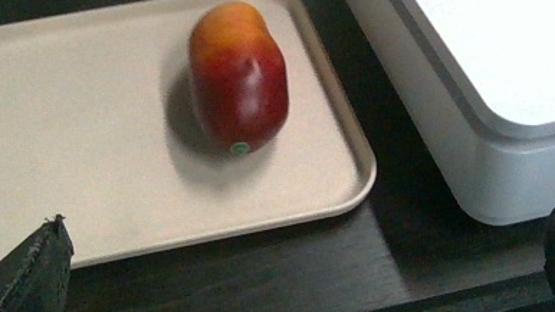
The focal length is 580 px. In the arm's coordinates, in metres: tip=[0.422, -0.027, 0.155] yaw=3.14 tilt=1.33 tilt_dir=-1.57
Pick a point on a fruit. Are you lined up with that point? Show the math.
Fruit: pixel (240, 98)
Where the gripper would land if it went straight down: below the image
Gap right in the image ≈ -0.020 m
Gap up in the image ≈ 0.183 m
Image right, in the arm's axes = (cos(yaw), sin(yaw)) = (cos(3.14), sin(3.14)) = (-1.000, 0.002)
Image up, in the arm's axes = (-sin(yaw), cos(yaw)) = (-0.002, -1.000)
Move = gap right × image right + gap up × image up = -0.020 × (-1.000, 0.002) + 0.183 × (-0.002, -1.000) = (0.020, -0.183) m
Goal = tip + move = (0.422, -0.027) + (0.020, -0.183) = (0.442, -0.210) m
Distance to move = √(0.020² + (-0.183)²) = 0.184 m
Lined up (within 0.02 m)? 0.184 ≥ 0.02, so no
